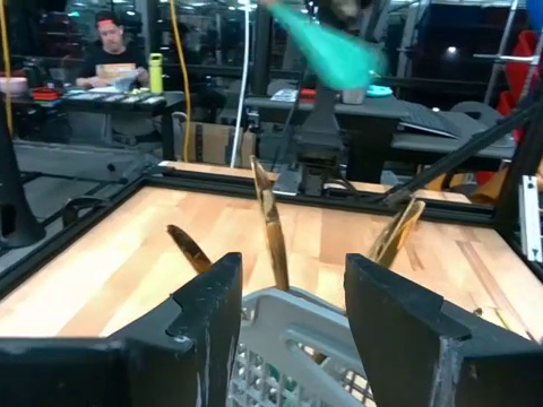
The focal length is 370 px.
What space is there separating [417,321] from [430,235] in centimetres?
66.6

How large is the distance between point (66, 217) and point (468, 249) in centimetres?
69.5

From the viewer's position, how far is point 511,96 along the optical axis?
2.249 m

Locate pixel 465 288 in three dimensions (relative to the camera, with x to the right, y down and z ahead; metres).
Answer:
(0.276, 0.122, 0.536)

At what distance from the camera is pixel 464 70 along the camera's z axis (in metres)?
3.218

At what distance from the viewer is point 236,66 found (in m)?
3.404

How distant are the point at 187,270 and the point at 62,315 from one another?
16.8 centimetres

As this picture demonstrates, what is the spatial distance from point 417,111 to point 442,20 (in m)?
2.381

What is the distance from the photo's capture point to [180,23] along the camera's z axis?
3.285 m

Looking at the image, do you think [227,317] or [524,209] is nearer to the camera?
[227,317]

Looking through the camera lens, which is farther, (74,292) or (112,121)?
(112,121)

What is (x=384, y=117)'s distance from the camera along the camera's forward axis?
3.360 feet

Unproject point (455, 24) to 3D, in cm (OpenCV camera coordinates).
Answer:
(152.1, -149.0, 312.6)

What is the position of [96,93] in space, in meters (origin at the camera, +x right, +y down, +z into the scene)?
(-1.033, -0.651, 2.099)

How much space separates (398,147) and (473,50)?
2.737 metres

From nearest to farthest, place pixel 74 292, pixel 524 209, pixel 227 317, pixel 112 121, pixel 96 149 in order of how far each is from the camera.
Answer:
pixel 227 317 < pixel 74 292 < pixel 524 209 < pixel 112 121 < pixel 96 149

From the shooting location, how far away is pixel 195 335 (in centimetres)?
6.0

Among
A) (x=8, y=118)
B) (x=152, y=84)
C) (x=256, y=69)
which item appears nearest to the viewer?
(x=256, y=69)

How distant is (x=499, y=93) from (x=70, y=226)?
2.621 metres

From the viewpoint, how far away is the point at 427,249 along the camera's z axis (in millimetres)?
629

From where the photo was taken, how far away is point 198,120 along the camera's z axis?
3.467m

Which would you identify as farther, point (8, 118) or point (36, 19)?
point (36, 19)

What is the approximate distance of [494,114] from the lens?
162.8 centimetres
